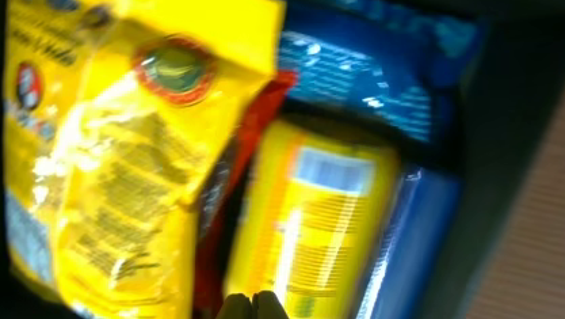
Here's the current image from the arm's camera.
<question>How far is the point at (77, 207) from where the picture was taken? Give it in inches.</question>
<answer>6.1 inches</answer>
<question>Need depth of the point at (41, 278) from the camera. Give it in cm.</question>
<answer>17.9 centimeters</answer>
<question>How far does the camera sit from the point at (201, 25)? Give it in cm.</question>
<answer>13.8 centimeters</answer>
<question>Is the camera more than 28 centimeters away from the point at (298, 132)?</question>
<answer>no</answer>
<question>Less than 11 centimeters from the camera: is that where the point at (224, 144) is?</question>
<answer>no</answer>
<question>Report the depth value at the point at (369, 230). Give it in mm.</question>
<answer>175 millimeters</answer>
